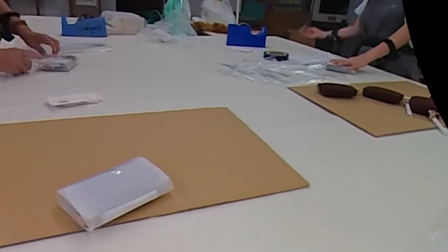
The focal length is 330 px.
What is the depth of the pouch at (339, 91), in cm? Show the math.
Edge pixels: (316, 87), (357, 91)
Real size ≈ 13.1 cm
Size in pixels = sqrt((357 - 316)^2 + (91 - 87)^2) = 41 px
Depth = focal length * real size / size in pixels = 330 * 13.1 / 41 = 105.4 cm
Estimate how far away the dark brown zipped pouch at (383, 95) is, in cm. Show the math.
Edge pixels: (363, 89), (402, 100)
Real size ≈ 12.9 cm
Size in pixels = sqrt((402 - 363)^2 + (100 - 89)^2) = 41 px
Depth = focal length * real size / size in pixels = 330 * 12.9 / 41 = 103.8 cm
